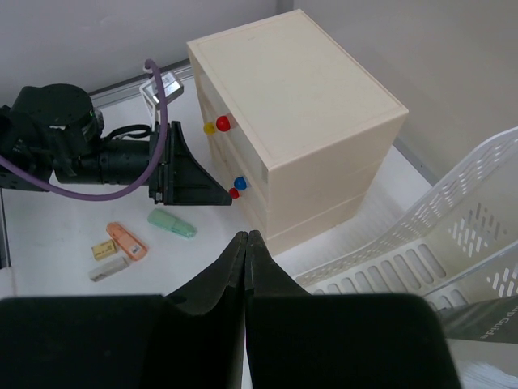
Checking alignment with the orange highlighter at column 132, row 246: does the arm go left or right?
left
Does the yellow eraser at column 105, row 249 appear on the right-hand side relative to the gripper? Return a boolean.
False
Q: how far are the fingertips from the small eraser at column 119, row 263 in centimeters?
41
